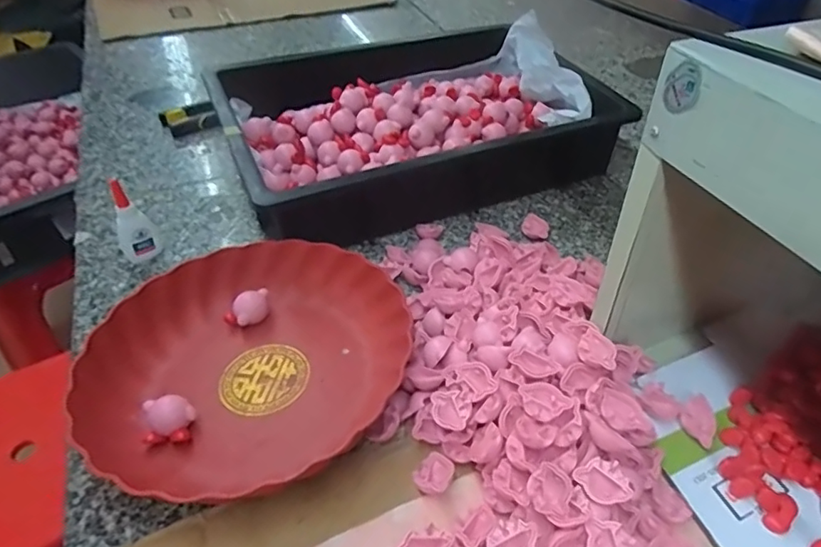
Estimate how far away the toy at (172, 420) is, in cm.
42.0
